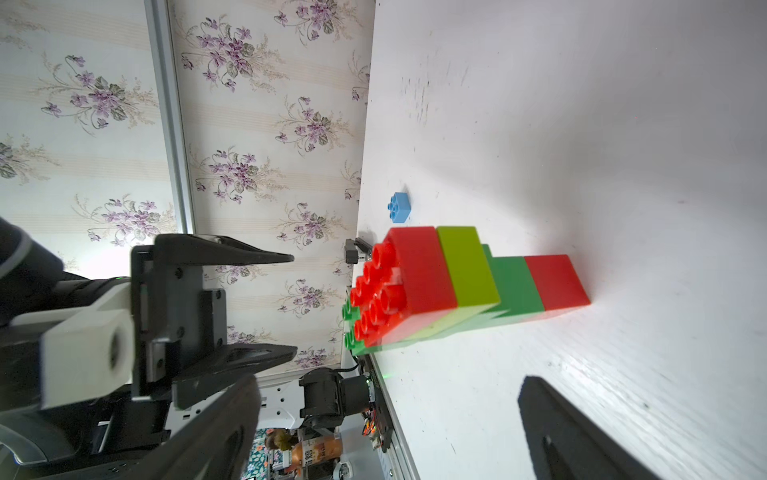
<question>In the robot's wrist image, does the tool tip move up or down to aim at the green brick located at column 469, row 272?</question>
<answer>up</answer>
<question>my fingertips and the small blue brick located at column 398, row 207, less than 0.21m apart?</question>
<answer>no</answer>
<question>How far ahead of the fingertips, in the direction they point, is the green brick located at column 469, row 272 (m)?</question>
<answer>0.030m</answer>
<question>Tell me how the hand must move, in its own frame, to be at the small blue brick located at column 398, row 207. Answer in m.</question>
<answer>right by 0.014m, then down by 0.051m, then forward by 0.309m</answer>
